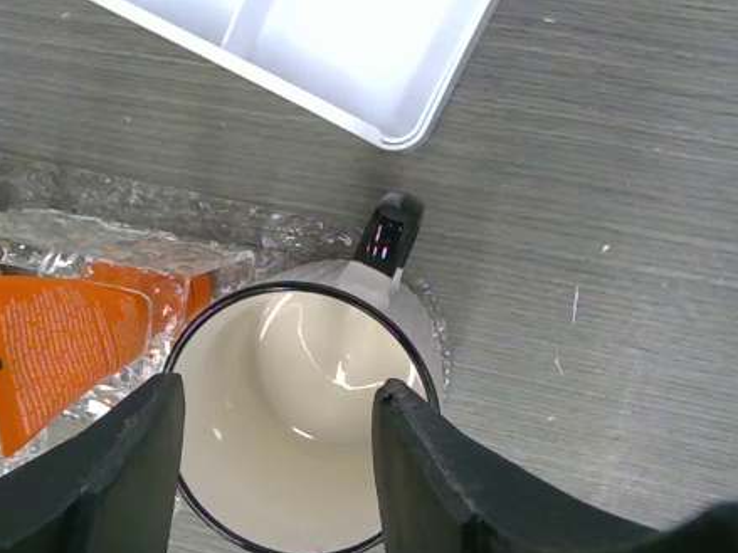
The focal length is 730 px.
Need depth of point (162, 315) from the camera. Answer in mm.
237
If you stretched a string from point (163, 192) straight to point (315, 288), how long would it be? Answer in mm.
136
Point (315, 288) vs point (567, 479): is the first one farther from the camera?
No.
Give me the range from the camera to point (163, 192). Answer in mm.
318
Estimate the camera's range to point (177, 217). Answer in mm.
318
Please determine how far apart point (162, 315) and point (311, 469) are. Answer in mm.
88
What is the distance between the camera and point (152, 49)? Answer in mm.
311
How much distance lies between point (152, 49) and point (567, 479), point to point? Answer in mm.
256
